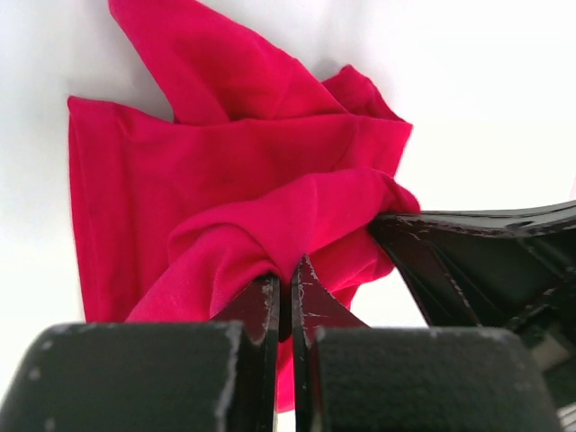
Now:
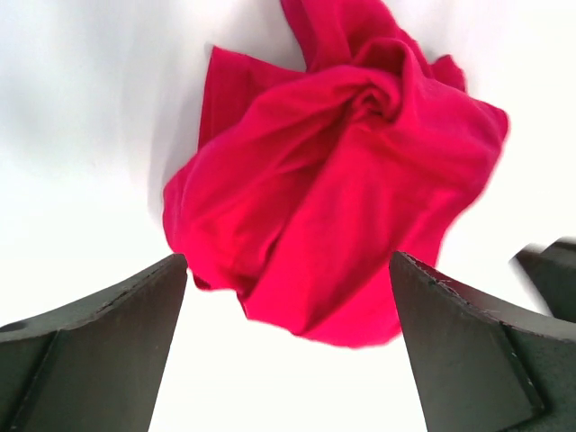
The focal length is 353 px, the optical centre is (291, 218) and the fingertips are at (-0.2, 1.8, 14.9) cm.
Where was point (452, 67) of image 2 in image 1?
[355, 78]
